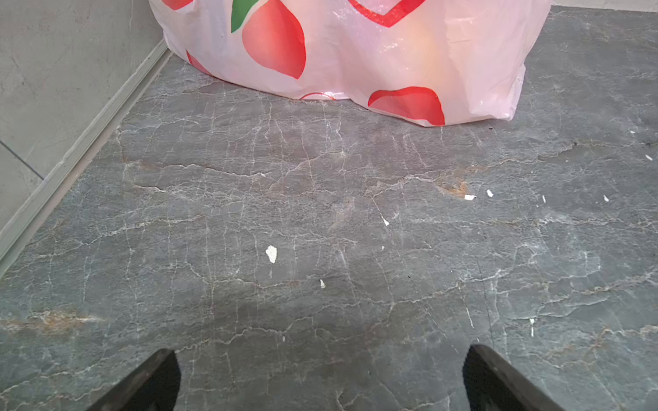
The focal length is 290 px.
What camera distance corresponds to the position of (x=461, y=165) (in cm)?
20.8

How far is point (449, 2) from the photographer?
16.3cm

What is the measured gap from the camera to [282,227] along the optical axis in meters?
0.180

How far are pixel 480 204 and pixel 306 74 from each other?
0.148 meters

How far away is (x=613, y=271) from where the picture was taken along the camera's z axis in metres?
0.167

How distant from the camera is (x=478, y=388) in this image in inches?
3.26

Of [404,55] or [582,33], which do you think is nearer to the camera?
[404,55]

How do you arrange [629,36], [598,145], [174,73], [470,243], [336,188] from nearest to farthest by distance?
[470,243] < [336,188] < [598,145] < [174,73] < [629,36]

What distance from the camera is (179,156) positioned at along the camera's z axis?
0.212 metres

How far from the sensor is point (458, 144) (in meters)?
0.219

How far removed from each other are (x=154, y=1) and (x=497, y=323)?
303 mm

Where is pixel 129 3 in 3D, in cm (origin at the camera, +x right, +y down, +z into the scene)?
(-22.4, -21.1, 32.3)

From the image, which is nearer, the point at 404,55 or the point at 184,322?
the point at 184,322

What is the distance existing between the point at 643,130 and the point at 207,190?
323 mm

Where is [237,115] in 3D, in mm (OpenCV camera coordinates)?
(-75, -69, 237)

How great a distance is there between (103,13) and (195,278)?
302mm

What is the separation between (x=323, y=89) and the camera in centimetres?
23.3

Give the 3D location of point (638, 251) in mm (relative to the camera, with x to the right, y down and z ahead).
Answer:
(177, 25, 173)

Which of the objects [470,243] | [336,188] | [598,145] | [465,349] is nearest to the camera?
[465,349]

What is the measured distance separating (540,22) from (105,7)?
389mm

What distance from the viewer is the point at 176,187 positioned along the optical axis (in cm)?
19.7

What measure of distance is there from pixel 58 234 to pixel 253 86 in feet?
0.544

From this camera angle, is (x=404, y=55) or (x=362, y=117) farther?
(x=362, y=117)
